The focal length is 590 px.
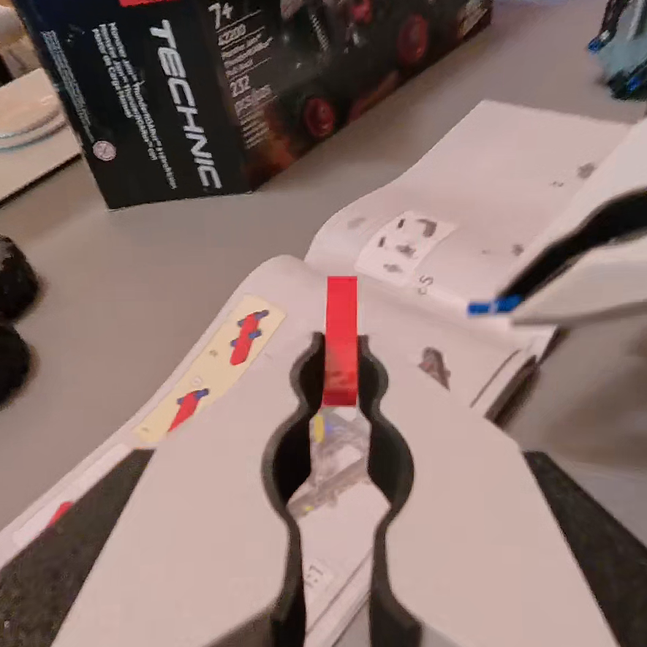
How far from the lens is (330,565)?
0.188m

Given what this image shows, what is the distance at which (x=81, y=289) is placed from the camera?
32.4cm

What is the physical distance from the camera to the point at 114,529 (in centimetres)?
7.9

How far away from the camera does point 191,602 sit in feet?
0.222

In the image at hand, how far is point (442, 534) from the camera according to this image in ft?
0.255

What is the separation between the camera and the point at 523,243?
28.7cm

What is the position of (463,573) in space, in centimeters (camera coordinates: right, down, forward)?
(1.8, 3.3, 7.1)

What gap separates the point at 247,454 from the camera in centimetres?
9.4

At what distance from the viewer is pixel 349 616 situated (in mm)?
176

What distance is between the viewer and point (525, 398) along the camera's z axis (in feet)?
0.749
